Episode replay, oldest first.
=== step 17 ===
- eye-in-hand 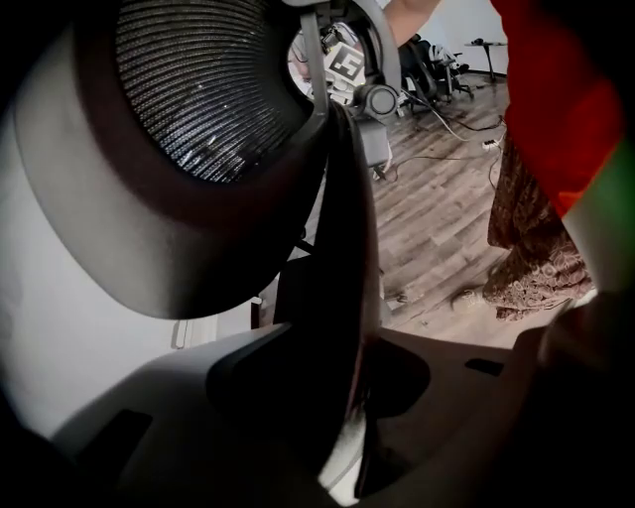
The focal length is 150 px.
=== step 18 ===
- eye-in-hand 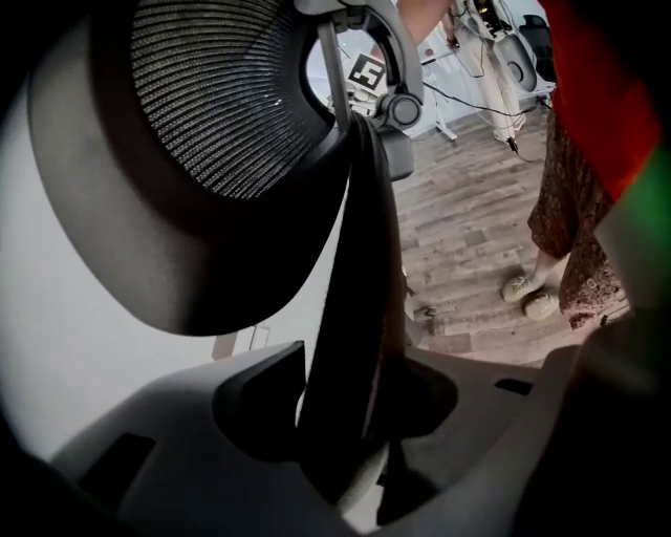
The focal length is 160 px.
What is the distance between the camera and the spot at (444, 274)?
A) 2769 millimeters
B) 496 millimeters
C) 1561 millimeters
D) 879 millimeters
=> D
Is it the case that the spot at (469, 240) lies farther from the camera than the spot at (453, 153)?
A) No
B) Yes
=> A
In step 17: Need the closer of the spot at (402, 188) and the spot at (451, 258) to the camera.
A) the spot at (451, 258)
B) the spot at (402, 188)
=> A
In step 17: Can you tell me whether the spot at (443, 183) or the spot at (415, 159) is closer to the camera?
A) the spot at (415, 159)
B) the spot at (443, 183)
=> B
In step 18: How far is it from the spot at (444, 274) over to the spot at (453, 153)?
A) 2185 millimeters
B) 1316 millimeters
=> B
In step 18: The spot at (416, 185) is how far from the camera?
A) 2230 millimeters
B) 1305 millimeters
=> B
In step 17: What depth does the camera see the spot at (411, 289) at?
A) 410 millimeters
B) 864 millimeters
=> B
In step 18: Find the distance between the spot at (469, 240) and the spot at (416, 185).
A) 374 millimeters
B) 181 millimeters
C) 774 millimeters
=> C
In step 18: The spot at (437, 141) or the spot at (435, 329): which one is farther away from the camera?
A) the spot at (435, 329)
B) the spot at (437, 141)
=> B
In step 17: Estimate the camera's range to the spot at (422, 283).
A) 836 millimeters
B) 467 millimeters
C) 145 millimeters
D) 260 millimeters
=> A
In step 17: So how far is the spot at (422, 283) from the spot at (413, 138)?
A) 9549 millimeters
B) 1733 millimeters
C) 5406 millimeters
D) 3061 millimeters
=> B
